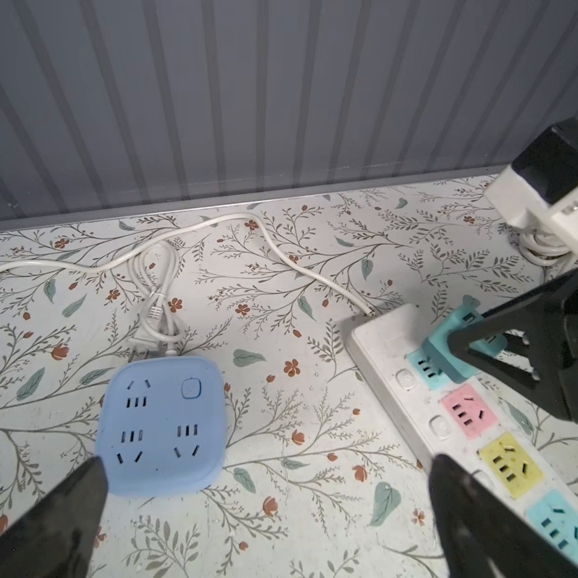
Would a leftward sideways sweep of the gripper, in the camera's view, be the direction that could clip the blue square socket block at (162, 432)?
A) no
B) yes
B
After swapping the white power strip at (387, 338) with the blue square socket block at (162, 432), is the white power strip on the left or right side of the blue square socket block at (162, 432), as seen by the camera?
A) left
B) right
A
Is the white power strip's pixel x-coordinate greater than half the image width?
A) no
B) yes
B
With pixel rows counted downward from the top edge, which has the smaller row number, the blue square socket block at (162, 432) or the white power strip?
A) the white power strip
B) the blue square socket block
A
